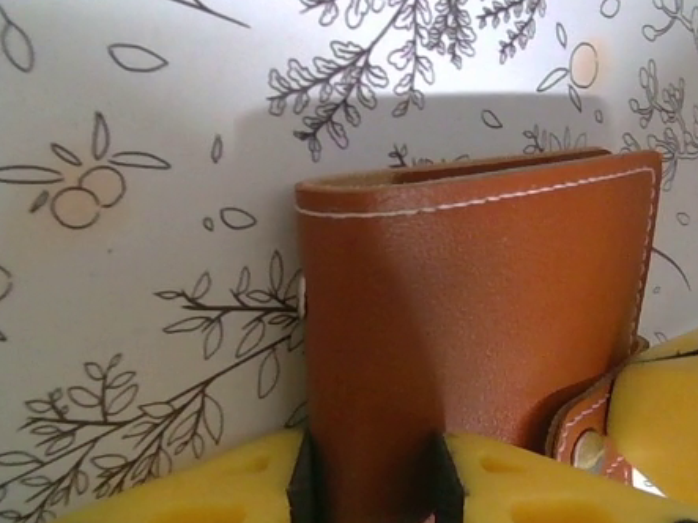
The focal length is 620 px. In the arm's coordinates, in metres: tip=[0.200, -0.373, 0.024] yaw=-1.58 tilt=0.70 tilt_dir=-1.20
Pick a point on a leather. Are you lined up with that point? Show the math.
Leather: pixel (470, 298)
Where the gripper would land, going straight down: (376, 460)
Offset right in the picture ≈ 0.011 m
Offset up in the picture ≈ 0.025 m
Picture right, in the arm's axes = (cos(yaw), sin(yaw)) = (cos(-1.58), sin(-1.58)) = (-0.009, -1.000)
Picture up, in the arm's axes = (-sin(yaw), cos(yaw)) = (1.000, -0.009)
Move = offset right * picture right + offset up * picture up = 0.011 * (-0.009, -1.000) + 0.025 * (1.000, -0.009) = (0.025, -0.011) m
New position = tip + move = (0.200, -0.373) + (0.025, -0.011) = (0.225, -0.384) m
Length of the move = sqrt(0.025^2 + (-0.011)^2) = 0.027 m
Lined up (within 0.02 m)? 0.027 >= 0.02, so no
